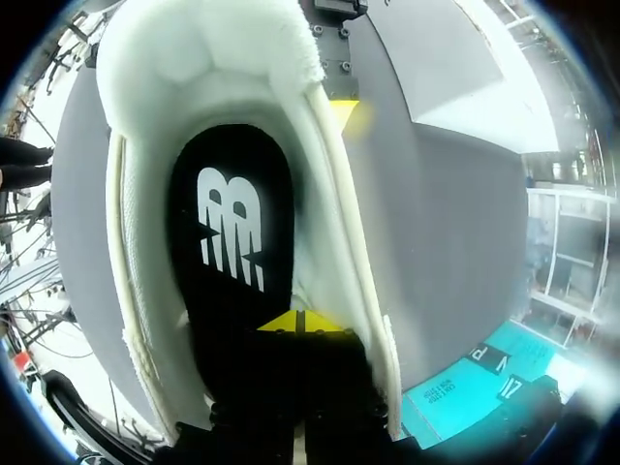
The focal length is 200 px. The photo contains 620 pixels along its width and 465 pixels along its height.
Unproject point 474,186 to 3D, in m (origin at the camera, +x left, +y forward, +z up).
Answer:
(-0.185, 0.159, 0.052)

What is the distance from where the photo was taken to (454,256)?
164 millimetres

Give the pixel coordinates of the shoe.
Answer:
[208,49]

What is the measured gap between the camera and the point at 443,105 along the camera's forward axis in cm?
9.8

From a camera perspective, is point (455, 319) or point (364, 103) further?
point (455, 319)

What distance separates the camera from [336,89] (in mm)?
77

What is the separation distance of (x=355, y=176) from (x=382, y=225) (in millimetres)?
41

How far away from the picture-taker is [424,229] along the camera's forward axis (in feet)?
0.50

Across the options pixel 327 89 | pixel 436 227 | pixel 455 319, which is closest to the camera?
pixel 327 89

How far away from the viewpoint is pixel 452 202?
0.508 ft

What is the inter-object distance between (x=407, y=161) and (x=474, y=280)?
170 mm

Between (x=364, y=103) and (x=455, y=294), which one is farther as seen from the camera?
(x=455, y=294)

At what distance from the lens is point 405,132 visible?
0.453ft

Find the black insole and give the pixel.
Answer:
(233,243)

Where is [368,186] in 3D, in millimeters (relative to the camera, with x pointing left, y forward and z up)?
(-47, 139, 35)

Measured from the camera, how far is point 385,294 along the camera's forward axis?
15.3 cm

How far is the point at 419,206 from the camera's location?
0.15 m

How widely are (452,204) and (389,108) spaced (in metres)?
0.10

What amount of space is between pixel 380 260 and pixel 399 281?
0.097 feet
